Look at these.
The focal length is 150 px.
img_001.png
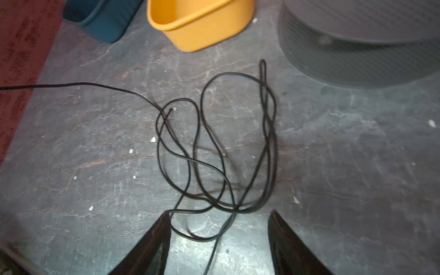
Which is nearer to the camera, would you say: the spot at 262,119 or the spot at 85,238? spot at 262,119
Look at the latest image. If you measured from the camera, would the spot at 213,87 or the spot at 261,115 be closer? spot at 261,115
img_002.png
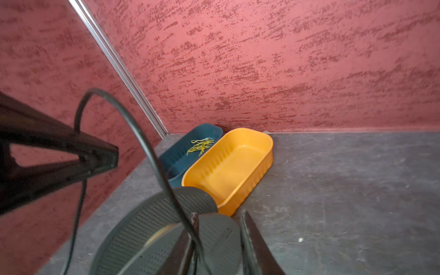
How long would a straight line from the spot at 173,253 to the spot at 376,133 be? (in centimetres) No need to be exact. 50
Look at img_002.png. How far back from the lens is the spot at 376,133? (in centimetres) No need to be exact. 37
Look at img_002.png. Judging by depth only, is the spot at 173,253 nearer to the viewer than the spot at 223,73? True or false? True
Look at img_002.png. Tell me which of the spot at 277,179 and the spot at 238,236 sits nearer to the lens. spot at 238,236
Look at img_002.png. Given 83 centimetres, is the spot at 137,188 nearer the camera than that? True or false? True
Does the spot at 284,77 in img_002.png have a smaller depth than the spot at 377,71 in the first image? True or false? False
